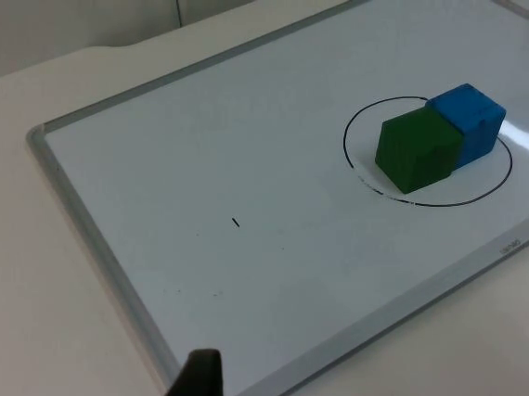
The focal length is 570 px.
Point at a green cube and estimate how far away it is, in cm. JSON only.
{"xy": [420, 146], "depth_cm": 48.2}
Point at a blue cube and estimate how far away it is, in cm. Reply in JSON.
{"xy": [464, 106], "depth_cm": 50.8}
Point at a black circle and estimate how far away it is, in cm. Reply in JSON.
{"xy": [474, 199], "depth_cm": 50.5}
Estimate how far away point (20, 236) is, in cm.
51.7
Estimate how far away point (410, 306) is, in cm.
44.0
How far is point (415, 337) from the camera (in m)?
0.425
